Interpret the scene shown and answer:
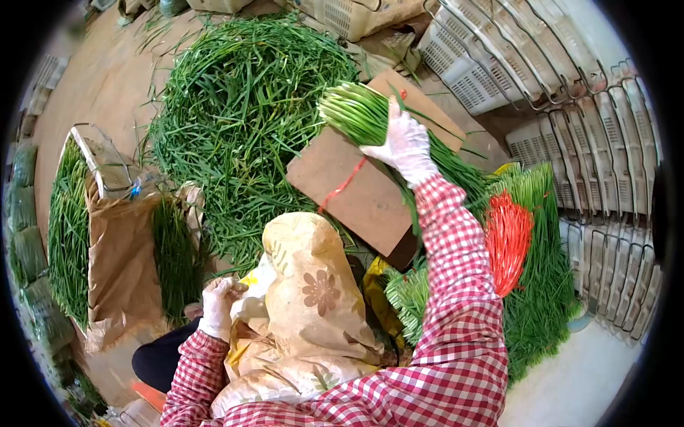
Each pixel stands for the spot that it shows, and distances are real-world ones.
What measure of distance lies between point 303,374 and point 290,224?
213mm

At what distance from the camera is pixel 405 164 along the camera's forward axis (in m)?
0.336

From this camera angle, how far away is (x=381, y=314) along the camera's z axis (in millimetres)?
717

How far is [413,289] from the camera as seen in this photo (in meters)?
0.506

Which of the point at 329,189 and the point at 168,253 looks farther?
the point at 168,253

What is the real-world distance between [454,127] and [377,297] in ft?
1.904

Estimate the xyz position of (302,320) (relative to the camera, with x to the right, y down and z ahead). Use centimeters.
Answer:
(-4.3, 13.5, 25.7)

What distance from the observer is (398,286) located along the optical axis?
57.1 cm

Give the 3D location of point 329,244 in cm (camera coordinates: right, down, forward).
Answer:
(-0.9, 4.3, 32.2)

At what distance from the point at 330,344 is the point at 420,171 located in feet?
0.980

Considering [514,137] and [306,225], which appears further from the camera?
[514,137]

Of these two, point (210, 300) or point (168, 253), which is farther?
point (168, 253)

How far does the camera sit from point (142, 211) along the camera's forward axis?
48.3 centimetres

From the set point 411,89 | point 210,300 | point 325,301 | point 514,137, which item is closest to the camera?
point 325,301

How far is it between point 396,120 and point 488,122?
0.899 m

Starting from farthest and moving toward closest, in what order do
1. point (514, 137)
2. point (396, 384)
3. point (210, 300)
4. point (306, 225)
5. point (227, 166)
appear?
point (514, 137) → point (227, 166) → point (210, 300) → point (306, 225) → point (396, 384)

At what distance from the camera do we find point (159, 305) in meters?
0.601

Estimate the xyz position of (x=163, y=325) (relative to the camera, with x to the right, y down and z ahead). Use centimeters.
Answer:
(-71.3, 45.3, 60.4)

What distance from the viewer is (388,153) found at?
35.4cm

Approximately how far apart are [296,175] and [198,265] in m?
0.552

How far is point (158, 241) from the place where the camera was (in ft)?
1.864

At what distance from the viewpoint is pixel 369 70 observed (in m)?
0.644

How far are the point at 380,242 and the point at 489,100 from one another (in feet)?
2.336
